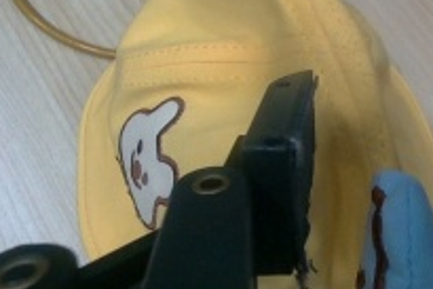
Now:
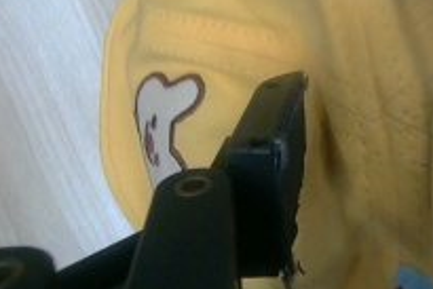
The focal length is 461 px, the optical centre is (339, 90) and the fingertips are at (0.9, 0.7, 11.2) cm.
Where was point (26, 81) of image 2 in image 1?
[0, 176]
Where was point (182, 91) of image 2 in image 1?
[164, 112]
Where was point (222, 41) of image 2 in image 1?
[196, 58]
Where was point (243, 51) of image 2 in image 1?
[216, 62]
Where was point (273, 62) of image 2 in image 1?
[242, 64]
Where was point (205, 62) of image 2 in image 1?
[183, 81]
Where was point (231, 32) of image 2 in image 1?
[203, 49]
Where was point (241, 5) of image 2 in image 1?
[207, 30]
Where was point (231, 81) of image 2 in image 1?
[208, 91]
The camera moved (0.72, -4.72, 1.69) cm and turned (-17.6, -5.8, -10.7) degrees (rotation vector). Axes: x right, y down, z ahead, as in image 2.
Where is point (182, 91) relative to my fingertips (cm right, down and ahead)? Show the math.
Same point in image 1: (164, 112)
Lens distortion: small
Corrected for the turn = (164, 112) rotated by (17.6, 5.8, 10.7) degrees = (222, -60)
Disparity in y = -60 - 91 = -151 px
Pixels from centre = -60 - 90 = -150 px
Depth = (focal length * move down - pixels from centre * move ahead) / disparity = (461 * (-4.72) - (-150) * 1.69) / (-151) = (-2175.92 - (-253.5)) / (-151) = -1922.42 / (-151) = 12.7 cm
Right of the camera = (x - centre x) * depth / focal length = (182 - 339) * 12.7 / 461 = -4.3 cm
Down from the camera = (y - centre y) * depth / focal length = (91 - 90) * 12.7 / 461 = 0.0 cm
Offset = (right, down, depth) - fingertips = (-4.3, 0.0, 12.7) - (0.9, 0.7, 11.2) = (-5.2, -0.7, 1.5) cm
If I closed now, would that point be between the fingertips? no
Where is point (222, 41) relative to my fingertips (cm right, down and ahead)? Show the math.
Same point in image 1: (196, 58)
Lens distortion: small
Corrected for the turn = (196, 58) rotated by (17.6, 5.8, 10.7) degrees = (259, -113)
Disparity in y = -113 - 41 = -154 px
Pixels from centre = -113 - 90 = -203 px
Depth = (focal length * move down - pixels from centre * move ahead) / disparity = (461 * (-4.72) - (-203) * 1.69) / (-154) = (-2175.92 - (-343.07)) / (-154) = -1832.85 / (-154) = 11.9 cm
Right of the camera = (x - centre x) * depth / focal length = (222 - 339) * 11.9 / 461 = -3.0 cm
Down from the camera = (y - centre y) * depth / focal length = (41 - 90) * 11.9 / 461 = -1.3 cm
Offset = (right, down, depth) - fingertips = (-3.0, -1.3, 11.9) - (0.9, 0.7, 11.2) = (-3.9, -2.0, 0.7) cm
If I closed now, would that point be between the fingertips? maybe
